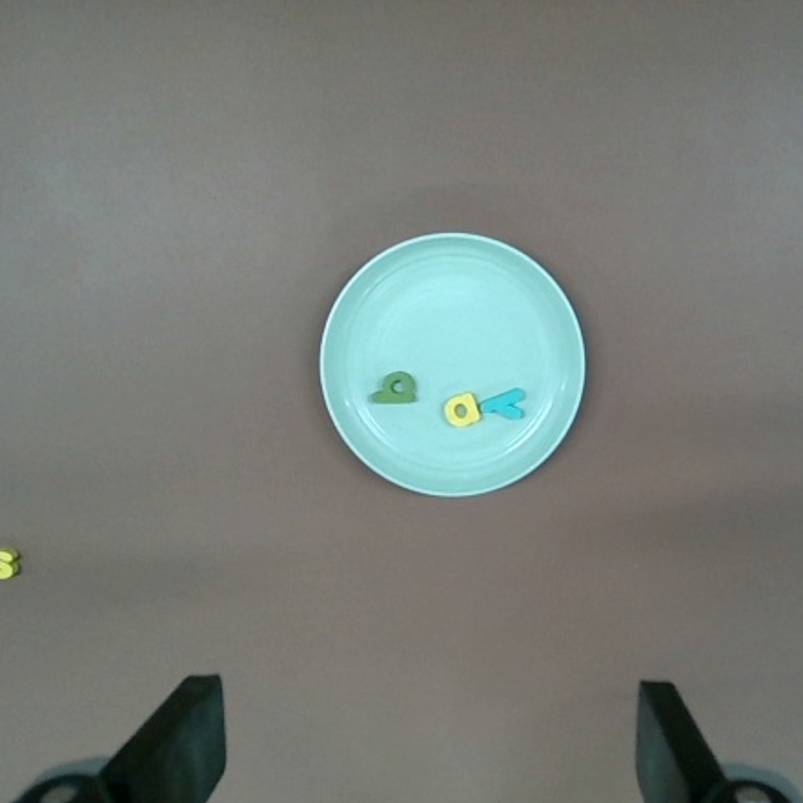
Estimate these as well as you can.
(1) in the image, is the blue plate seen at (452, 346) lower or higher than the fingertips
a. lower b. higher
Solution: b
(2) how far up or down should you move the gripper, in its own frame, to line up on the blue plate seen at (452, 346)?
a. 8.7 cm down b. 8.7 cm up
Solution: b
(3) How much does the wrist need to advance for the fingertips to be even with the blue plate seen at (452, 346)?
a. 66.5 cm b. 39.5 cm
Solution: b
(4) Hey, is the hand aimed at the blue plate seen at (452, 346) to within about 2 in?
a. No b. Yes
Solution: a
